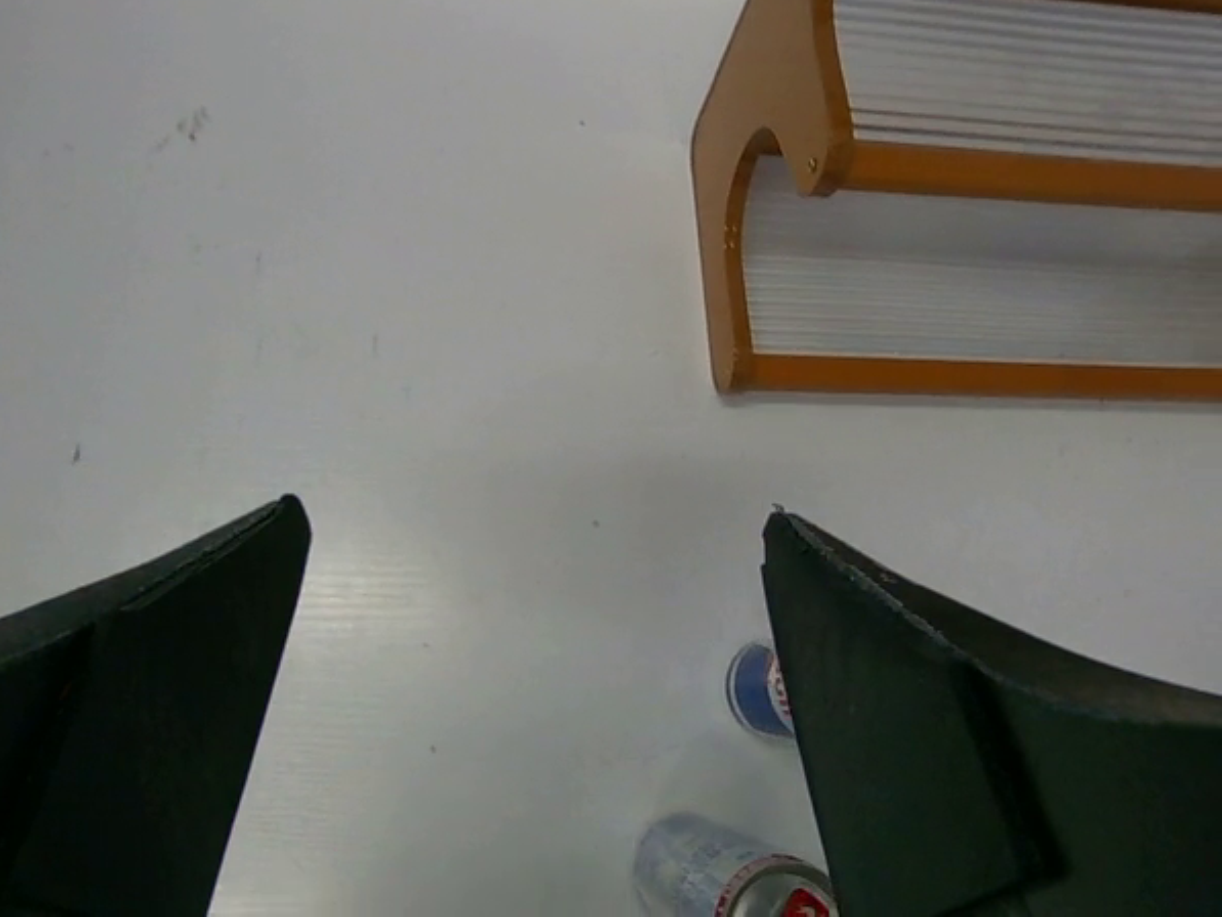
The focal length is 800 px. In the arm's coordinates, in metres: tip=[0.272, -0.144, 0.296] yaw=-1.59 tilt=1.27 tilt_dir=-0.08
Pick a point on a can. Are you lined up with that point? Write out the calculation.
Can: at (756, 682)
Going straight down, the gripper lands at: (463, 668)
Error right in the picture ≈ 0.138 m
Error up in the picture ≈ -0.008 m
Picture right, in the arm's axes = (cos(yaw), sin(yaw)) = (cos(-1.59), sin(-1.59)) = (-0.019, -1.000)
Picture up, in the arm's axes = (-sin(yaw), cos(yaw)) = (1.000, -0.019)
Move = error right × picture right + error up × picture up = 0.138 × (-0.019, -1.000) + (-0.008) × (1.000, -0.019) = (-0.011, -0.138) m
Target = tip + move = (0.272, -0.144) + (-0.011, -0.138) = (0.261, -0.282) m
Distance to move = √((-0.011)² + (-0.138)²) = 0.138 m
Lined up (within 0.02 m)? 0.138 ≥ 0.02, so no
